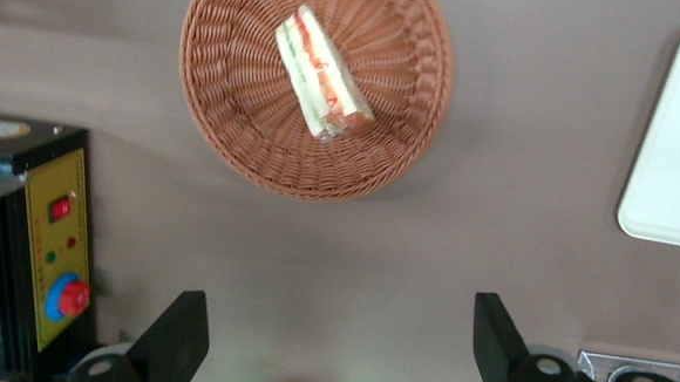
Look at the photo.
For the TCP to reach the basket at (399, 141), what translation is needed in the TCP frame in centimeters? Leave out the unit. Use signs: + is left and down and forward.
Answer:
(-3.8, -0.6, 36.8)
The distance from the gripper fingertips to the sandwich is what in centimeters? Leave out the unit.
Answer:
31.4
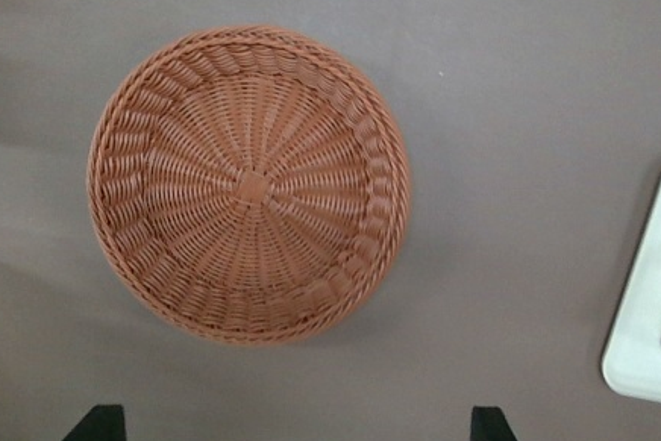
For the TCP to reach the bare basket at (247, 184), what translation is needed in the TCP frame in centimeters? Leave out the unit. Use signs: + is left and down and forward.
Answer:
(8.2, -2.6, 42.1)
